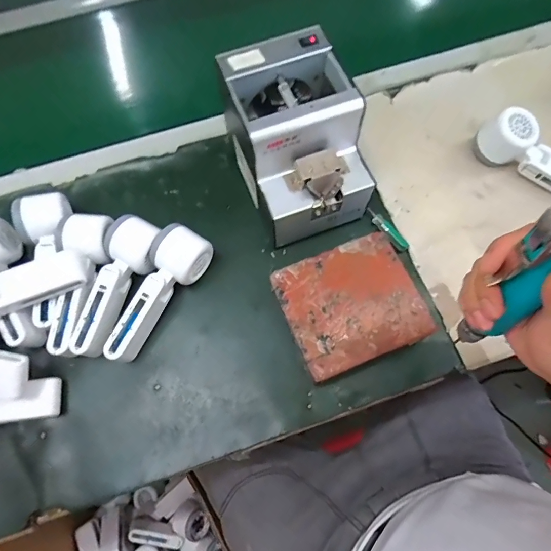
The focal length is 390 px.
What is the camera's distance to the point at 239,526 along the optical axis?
49.9 centimetres

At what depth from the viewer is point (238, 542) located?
0.50 m

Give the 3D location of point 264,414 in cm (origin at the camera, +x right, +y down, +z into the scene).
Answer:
(-1.3, 15.4, 42.8)

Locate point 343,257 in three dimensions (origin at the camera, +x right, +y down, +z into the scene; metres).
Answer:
(0.079, -0.021, 0.446)

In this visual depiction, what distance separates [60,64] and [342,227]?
1.12m

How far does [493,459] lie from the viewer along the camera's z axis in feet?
1.75

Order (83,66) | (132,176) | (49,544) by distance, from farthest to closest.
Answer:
(83,66)
(49,544)
(132,176)

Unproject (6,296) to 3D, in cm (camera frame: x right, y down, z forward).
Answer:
(-28.3, 2.2, 40.6)

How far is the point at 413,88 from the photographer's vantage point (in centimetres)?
56.5

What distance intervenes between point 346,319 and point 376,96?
350 millimetres

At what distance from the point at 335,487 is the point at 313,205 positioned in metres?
0.38

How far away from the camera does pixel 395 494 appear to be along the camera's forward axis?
50.2cm

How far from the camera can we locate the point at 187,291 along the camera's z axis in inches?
18.54

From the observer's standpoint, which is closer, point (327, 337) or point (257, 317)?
point (327, 337)

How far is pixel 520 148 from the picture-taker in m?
0.49

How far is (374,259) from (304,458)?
0.30 m

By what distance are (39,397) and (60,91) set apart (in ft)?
3.61

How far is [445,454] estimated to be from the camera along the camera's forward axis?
536mm

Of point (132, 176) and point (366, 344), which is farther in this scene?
point (132, 176)

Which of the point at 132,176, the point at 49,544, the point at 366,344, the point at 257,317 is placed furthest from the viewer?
the point at 49,544

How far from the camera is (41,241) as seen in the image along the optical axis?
46.0 centimetres

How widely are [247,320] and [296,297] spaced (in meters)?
0.07

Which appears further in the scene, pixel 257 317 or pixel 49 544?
pixel 49 544
